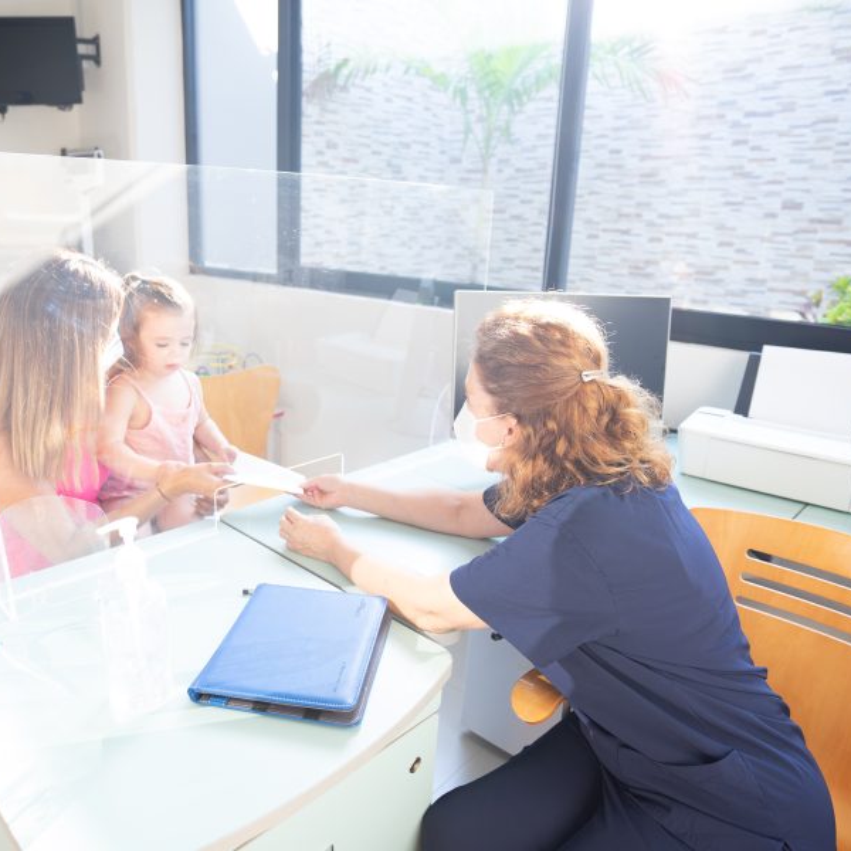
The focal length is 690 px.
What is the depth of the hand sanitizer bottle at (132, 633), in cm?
101.0
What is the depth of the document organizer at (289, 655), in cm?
95.7
